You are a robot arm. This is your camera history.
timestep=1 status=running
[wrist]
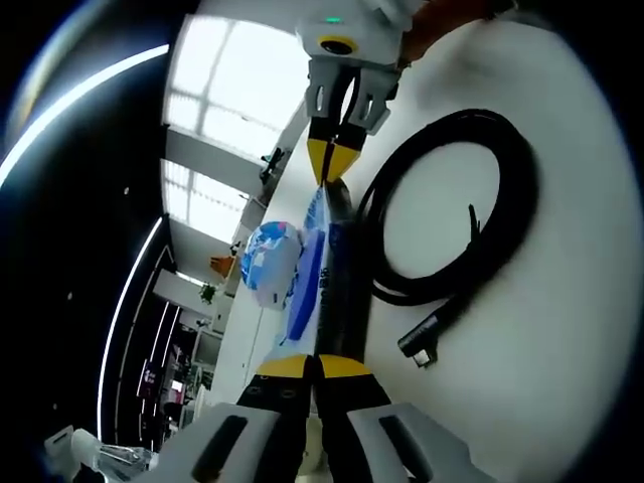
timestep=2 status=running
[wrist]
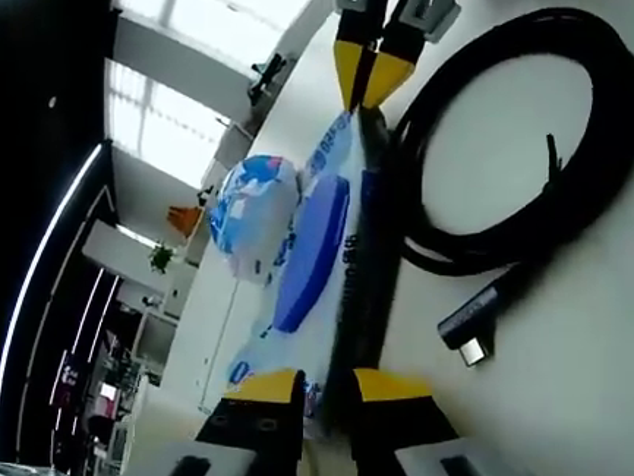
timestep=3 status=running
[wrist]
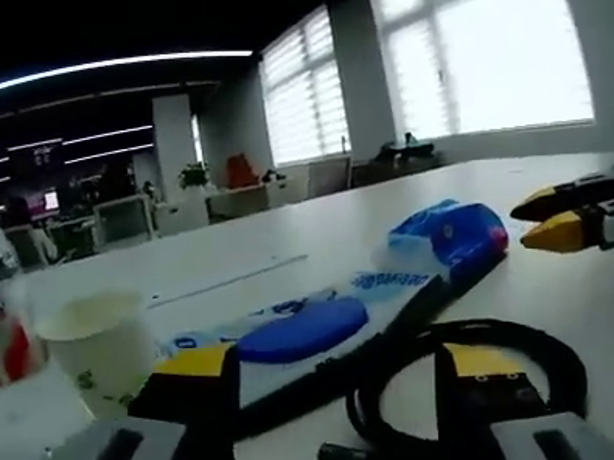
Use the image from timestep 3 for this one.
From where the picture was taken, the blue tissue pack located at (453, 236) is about 310 mm away.
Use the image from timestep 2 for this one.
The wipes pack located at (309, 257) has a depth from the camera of 185 mm.
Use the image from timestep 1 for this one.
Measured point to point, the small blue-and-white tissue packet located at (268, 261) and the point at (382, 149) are 196 mm apart.
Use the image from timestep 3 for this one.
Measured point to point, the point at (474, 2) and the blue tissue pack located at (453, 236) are 2527 mm apart.
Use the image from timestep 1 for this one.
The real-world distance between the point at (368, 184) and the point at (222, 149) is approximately 2775 mm.
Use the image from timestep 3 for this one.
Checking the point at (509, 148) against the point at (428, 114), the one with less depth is the point at (509, 148).
